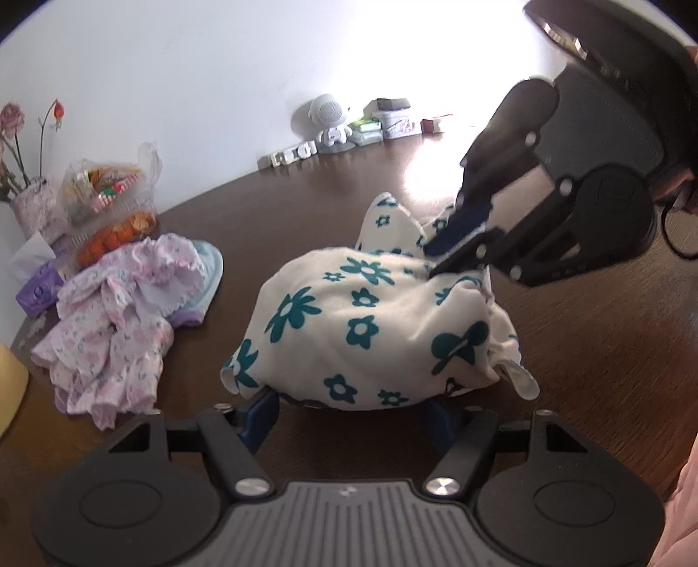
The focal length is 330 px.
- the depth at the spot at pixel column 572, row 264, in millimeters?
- It's roughly 118 millimeters from the lens.
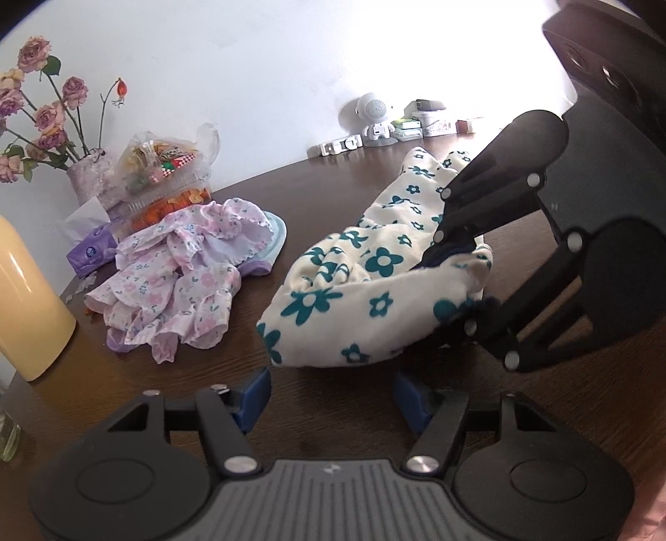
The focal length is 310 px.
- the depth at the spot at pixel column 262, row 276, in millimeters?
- It's roughly 318 millimeters from the lens.
